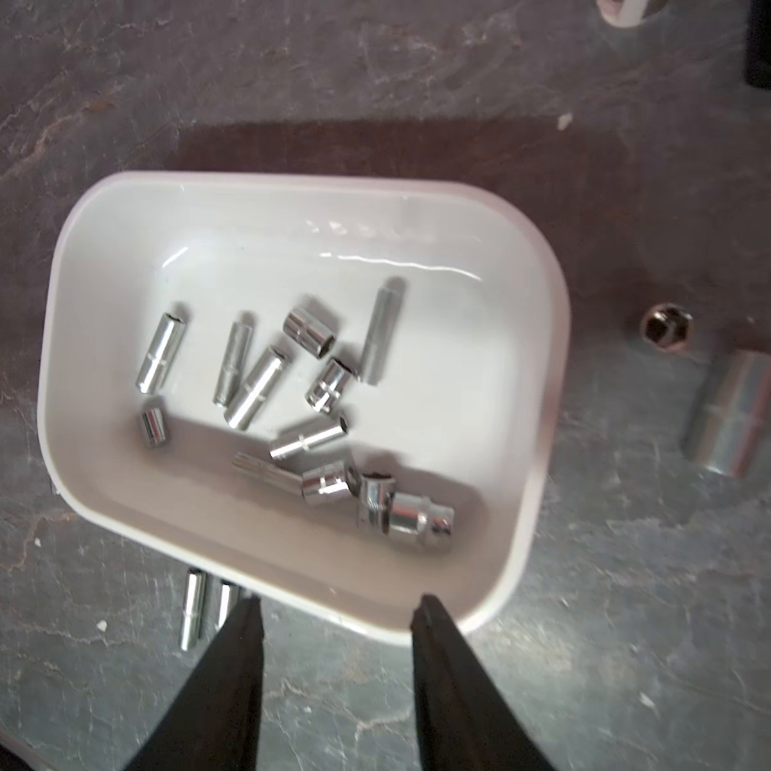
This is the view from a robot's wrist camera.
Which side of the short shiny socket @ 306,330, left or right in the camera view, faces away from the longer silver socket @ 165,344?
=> right
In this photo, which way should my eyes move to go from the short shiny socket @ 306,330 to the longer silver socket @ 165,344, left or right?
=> left
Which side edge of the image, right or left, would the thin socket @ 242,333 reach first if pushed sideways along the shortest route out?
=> left
